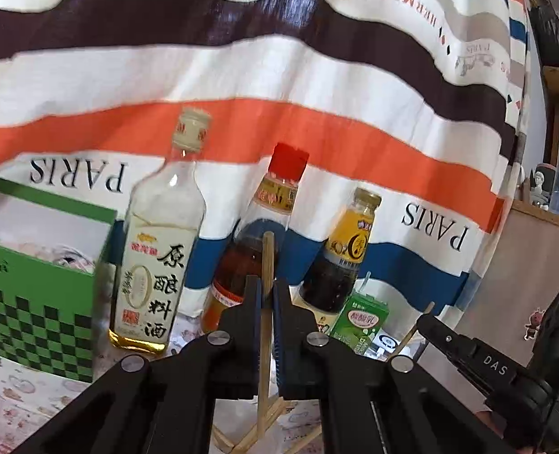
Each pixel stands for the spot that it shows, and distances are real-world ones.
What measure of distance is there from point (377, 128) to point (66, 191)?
35.9 centimetres

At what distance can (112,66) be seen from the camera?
0.580 ft

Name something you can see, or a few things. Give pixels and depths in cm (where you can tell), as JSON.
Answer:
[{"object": "green checkered open box", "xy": [18, 273]}, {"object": "wooden chopstick", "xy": [266, 345]}, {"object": "dark sauce bottle", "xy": [343, 255], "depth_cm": 30.4}, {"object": "red-capped bottle", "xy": [260, 228]}, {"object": "striped cloth", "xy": [220, 71], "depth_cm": 24.5}, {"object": "clear cooking wine bottle", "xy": [157, 255]}]

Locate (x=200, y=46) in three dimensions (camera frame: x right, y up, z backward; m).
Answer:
(-0.082, 0.192, -0.239)

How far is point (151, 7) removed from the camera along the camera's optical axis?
0.161 m

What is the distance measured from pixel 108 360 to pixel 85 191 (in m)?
0.187

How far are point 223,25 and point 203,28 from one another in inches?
0.91

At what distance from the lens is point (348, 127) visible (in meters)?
0.279

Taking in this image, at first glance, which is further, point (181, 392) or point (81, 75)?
point (81, 75)

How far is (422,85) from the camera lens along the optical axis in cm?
28.5

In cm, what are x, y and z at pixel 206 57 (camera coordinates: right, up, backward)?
(-7.6, 18.1, -24.8)

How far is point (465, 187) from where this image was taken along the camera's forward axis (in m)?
0.305

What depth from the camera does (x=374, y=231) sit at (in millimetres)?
367

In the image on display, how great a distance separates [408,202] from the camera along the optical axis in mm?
381

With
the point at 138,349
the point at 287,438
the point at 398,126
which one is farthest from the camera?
the point at 287,438

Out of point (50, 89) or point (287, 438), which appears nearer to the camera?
point (50, 89)

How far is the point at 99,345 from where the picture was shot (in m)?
0.230

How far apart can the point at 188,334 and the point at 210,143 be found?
23.8cm
